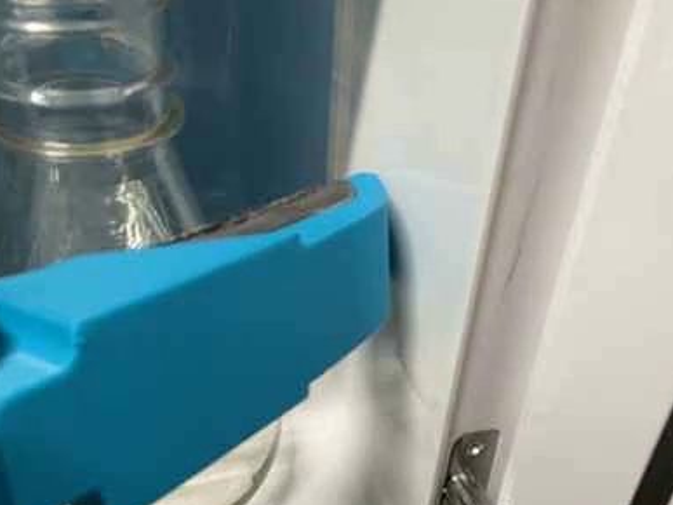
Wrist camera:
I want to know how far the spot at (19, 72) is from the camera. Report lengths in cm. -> 13.4 centimetres
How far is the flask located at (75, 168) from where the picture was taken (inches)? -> 5.6 inches
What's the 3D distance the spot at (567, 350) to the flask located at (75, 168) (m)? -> 0.097 metres
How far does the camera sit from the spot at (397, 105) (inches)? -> 6.4 inches
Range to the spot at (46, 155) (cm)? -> 14.0 centimetres
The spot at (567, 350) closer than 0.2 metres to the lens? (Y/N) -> Y
